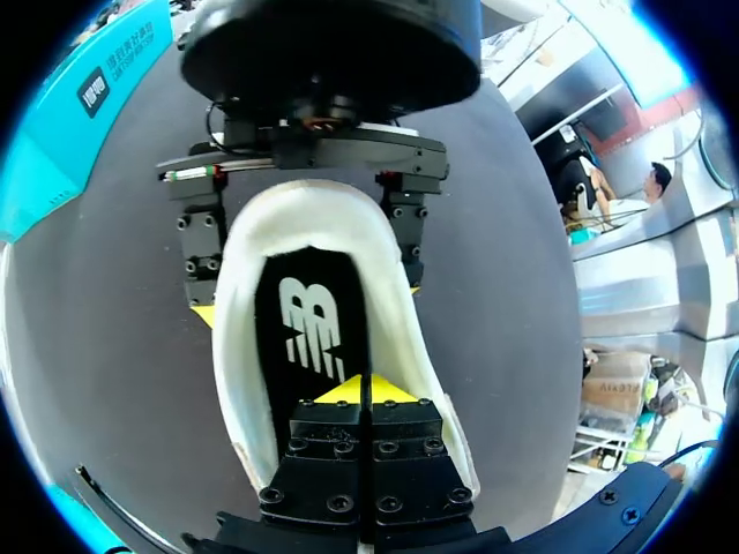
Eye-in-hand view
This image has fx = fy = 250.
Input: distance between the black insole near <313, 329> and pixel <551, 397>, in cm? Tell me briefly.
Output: I'd say 32.0 cm.
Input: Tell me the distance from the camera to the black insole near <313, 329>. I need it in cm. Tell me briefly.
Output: About 12.4 cm from the camera.
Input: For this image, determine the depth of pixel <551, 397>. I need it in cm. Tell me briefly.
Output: Pixel <551, 397> sits about 22.9 cm away.
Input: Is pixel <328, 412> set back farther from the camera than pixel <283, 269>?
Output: Nope
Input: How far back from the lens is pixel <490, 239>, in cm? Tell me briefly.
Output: 22.7 cm.
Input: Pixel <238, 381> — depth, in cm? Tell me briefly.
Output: I'd say 8.2 cm.
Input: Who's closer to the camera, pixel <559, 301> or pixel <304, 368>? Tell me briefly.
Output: Pixel <304, 368>, I think.
